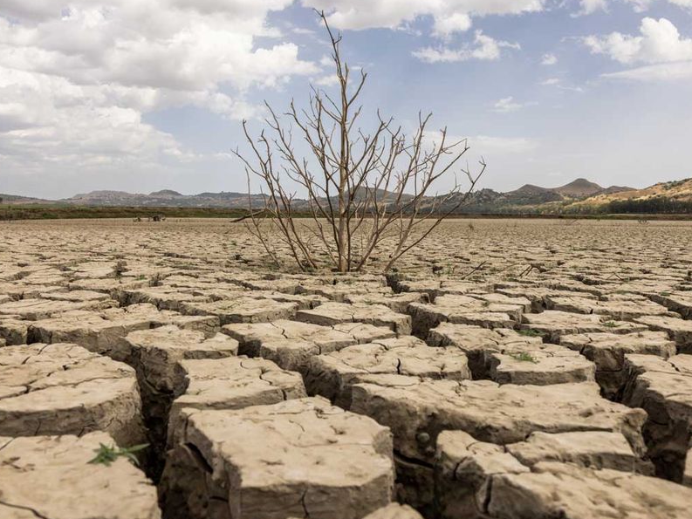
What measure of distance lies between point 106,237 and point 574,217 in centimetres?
2386

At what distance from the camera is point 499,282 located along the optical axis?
14.7ft

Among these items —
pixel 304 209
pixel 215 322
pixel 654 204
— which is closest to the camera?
pixel 215 322

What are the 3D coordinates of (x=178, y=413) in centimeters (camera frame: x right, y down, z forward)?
(-49, 46, 167)

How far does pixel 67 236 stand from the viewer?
391 inches

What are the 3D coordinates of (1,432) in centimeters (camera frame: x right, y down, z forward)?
(-98, 49, 161)

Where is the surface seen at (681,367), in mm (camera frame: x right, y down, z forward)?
(1301, 420, 2207)

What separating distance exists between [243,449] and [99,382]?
31.2 inches

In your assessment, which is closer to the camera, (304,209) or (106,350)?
(106,350)

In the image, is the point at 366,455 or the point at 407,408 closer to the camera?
the point at 366,455

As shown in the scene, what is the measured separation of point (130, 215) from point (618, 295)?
834 inches

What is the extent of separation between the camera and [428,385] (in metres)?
1.98

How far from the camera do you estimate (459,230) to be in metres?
14.8

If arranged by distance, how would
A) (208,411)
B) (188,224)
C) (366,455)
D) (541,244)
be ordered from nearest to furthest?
(366,455), (208,411), (541,244), (188,224)

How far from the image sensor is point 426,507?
1455 mm

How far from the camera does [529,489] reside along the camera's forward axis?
1.22 metres

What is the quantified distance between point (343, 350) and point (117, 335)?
1.08 m

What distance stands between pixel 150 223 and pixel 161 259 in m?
12.0

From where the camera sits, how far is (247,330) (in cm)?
273

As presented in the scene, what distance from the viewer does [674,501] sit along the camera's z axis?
1225 mm

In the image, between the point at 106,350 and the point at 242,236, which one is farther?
the point at 242,236

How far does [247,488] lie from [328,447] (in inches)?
10.6

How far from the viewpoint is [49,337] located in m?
2.58
